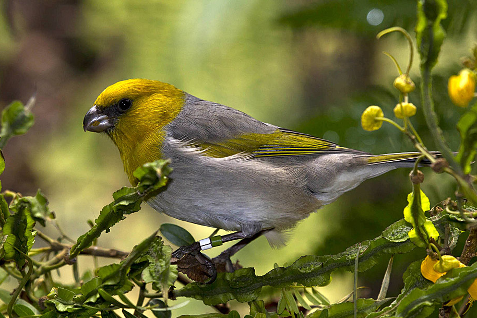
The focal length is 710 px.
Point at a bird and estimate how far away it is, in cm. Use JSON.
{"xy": [229, 161], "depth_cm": 33.9}
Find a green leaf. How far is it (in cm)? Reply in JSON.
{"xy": [290, 273], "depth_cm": 26.8}
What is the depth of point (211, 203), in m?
0.33
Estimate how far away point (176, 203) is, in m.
0.33
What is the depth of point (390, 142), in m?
0.40
